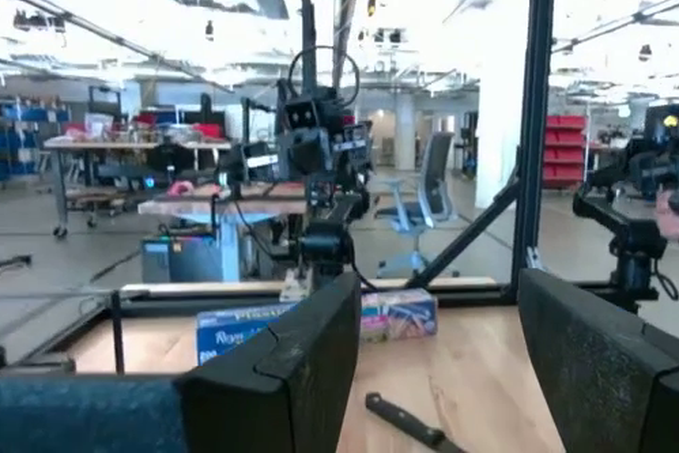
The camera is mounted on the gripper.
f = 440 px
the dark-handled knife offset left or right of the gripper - 26 mm to the left
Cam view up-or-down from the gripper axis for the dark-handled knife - down
